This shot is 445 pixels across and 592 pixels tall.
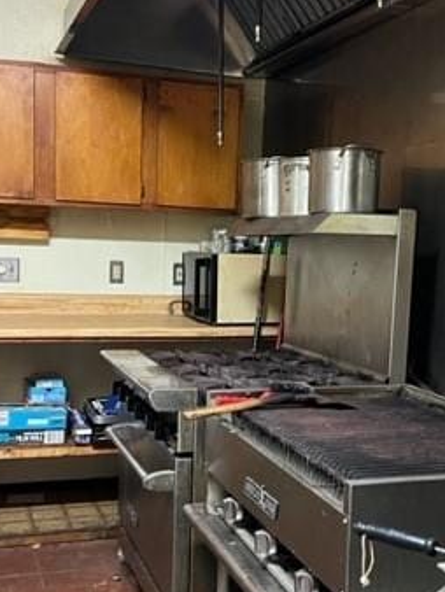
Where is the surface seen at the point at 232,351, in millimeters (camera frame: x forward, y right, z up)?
(3316, 40, -226)

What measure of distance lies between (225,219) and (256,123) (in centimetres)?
53

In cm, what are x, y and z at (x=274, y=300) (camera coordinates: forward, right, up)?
(376, 24, -2)

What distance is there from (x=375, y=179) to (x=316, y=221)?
27 centimetres

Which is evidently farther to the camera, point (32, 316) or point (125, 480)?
point (32, 316)

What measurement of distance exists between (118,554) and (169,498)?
1100 millimetres

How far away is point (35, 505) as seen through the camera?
3.99m

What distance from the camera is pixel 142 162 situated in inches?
153

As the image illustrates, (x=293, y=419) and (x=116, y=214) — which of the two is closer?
(x=293, y=419)

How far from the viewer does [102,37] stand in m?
3.64

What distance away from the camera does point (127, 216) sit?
4206 millimetres

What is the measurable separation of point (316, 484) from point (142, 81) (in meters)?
2.73

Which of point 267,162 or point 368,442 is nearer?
point 368,442

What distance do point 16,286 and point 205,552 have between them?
2.08m

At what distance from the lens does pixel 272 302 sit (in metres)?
3.75

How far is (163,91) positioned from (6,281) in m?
1.19

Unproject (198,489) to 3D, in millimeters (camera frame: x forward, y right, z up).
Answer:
(2400, -70, -574)

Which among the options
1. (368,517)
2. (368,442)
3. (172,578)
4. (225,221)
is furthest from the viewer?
(225,221)

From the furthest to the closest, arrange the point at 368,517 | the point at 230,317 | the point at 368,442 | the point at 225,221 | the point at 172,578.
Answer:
the point at 225,221 → the point at 230,317 → the point at 172,578 → the point at 368,442 → the point at 368,517

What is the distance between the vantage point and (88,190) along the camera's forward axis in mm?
3833

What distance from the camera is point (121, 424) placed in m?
3.11

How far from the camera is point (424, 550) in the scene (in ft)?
3.93

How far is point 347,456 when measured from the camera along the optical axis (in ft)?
5.28
